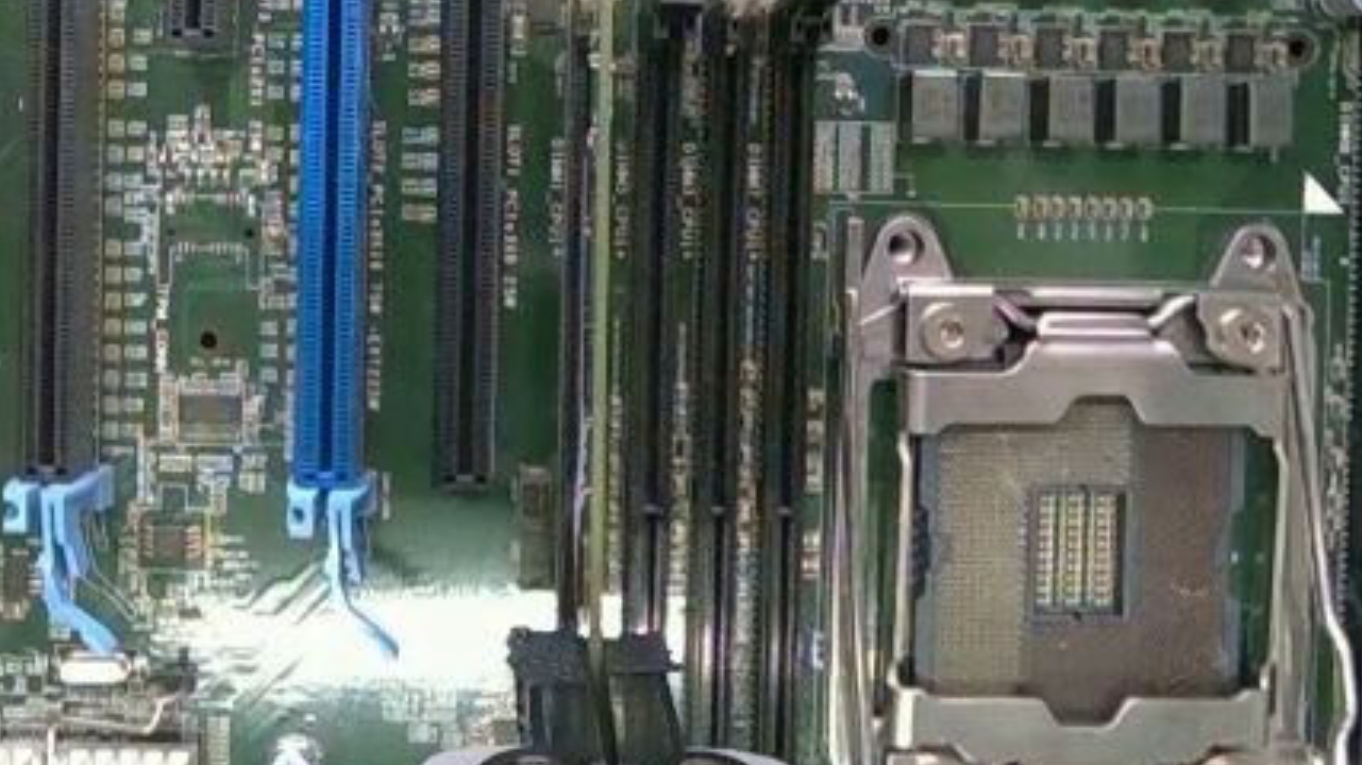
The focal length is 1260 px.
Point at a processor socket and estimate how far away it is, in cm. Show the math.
Location: (1102, 527)
Opposite edges: (830, 538), (1324, 551)
Apparent span = √((1324 - 830)² + (551 - 538)²) = 494 px
Real span ≈ 7.8 cm
Distance from the camera = focal length × real span / apparent span = 1260 × 7.8 / 494 = 19.9 cm
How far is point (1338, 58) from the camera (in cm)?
19.6
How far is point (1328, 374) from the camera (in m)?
0.197
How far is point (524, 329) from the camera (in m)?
0.194
